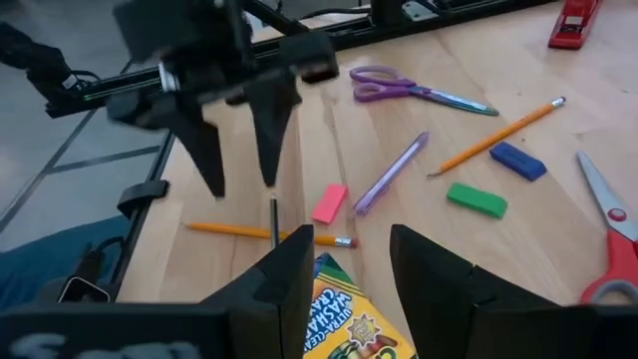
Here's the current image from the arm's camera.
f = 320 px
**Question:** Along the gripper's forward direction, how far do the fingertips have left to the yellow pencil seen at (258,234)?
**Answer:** Still 177 millimeters.

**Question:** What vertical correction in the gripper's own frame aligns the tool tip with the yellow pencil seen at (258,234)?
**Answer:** It's 103 millimeters down in the gripper's frame.

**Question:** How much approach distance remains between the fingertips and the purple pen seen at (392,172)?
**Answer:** The purple pen seen at (392,172): 216 millimeters.

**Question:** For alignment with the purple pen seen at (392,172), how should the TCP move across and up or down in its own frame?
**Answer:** It's 62 millimeters right and 52 millimeters down.

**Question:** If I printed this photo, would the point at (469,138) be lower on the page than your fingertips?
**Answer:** No.

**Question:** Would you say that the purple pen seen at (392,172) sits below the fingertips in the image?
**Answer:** No.

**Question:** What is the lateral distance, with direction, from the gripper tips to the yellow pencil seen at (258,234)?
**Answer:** Around 71 millimeters left.

